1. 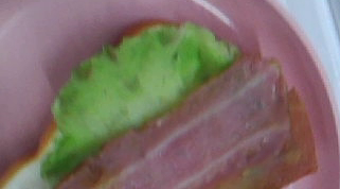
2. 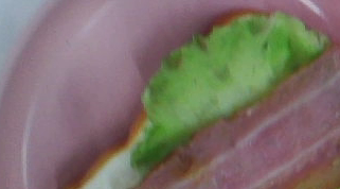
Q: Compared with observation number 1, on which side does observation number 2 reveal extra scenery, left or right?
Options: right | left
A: left
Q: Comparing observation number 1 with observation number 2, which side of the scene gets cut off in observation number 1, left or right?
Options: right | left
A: left
